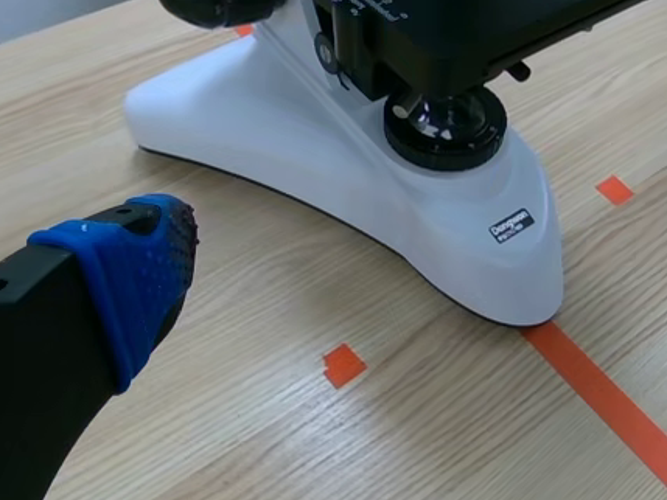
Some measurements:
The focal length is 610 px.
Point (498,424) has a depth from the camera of 30.3 cm.
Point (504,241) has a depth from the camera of 30.2 cm.
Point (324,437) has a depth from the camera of 30.5 cm.
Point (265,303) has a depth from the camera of 35.2 cm.
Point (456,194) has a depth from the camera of 30.5 cm.
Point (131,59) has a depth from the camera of 49.1 cm.
